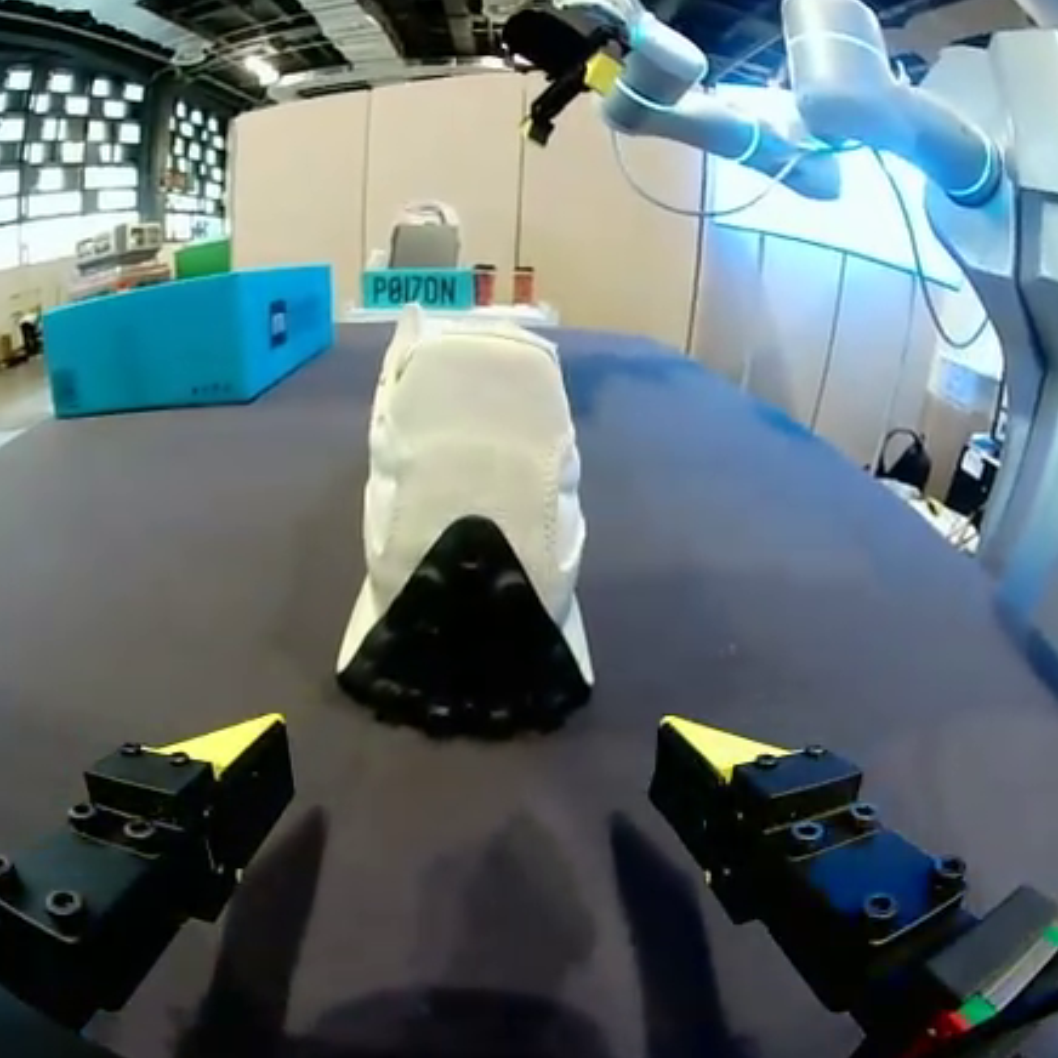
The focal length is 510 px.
the white shoe at column 467, row 634 span across = 0.062 m
the box at column 207, row 338 → the white shoe at column 467, row 634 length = 0.473 m
distance from camera to the white shoe at column 467, row 634 = 0.144 m
